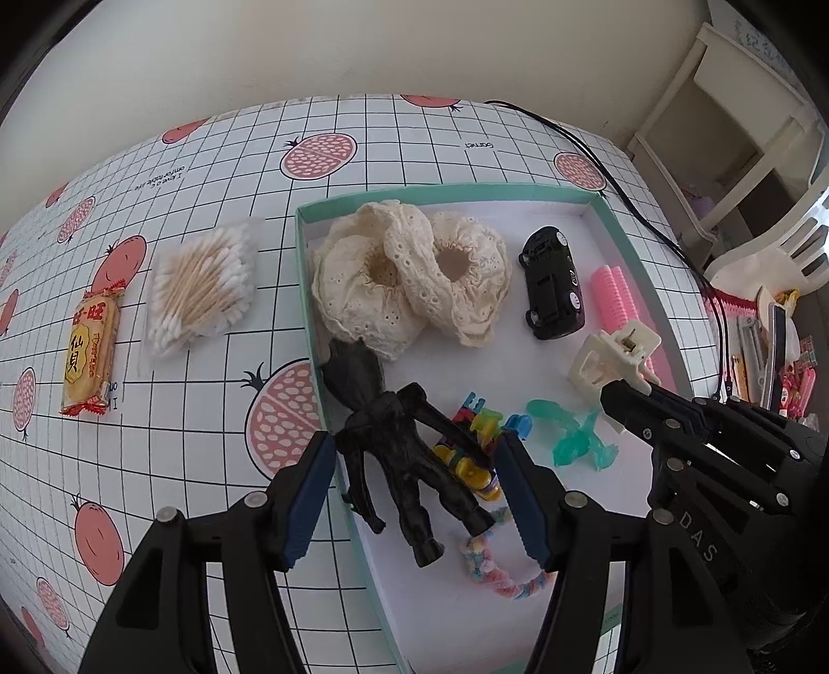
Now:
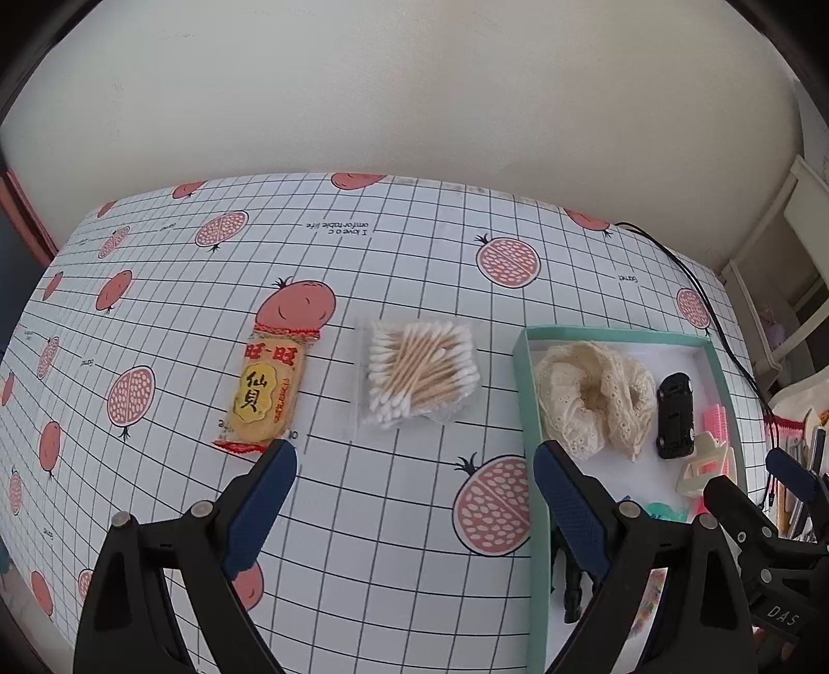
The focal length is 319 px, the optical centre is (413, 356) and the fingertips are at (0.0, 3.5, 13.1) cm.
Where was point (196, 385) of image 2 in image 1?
[57, 368]
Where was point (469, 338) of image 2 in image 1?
[240, 239]
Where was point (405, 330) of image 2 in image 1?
[181, 251]
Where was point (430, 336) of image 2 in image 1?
[200, 249]
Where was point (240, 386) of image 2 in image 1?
[69, 353]
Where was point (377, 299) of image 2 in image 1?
[179, 233]
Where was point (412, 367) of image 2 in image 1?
[182, 285]
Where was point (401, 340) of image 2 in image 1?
[177, 263]
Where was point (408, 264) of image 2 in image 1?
[211, 190]
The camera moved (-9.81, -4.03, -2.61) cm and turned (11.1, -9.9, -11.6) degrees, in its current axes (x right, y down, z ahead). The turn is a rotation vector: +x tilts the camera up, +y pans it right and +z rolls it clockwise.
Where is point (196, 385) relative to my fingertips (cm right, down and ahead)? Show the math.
In image 1: (57, 368)
Lens distortion: too large to triangulate
Depth ≈ 21.2 cm
Right of the camera ≈ -17.4 cm
Down from the camera ≈ 2.4 cm
From the fingertips = (right, down, depth) - fingertips = (-17.4, 2.4, 21.2) - (0.0, 3.5, 13.1) = (-17.4, -1.1, 8.1) cm
Would closing now pinch that exact spot? no
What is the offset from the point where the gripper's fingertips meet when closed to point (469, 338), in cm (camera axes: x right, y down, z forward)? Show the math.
In image 1: (240, 239)
Lens distortion: too large to triangulate
Depth ≈ 21.1 cm
Right of the camera = (x - centre x) × depth / focal length = (469 - 413) × 21.1 / 319 = 3.7 cm
Down from the camera = (y - centre y) × depth / focal length = (338 - 356) × 21.1 / 319 = -1.2 cm
From the fingertips = (right, down, depth) - fingertips = (3.7, -1.2, 21.1) - (0.0, 3.5, 13.1) = (3.7, -4.7, 8.0) cm
Would closing now pinch that exact spot? no
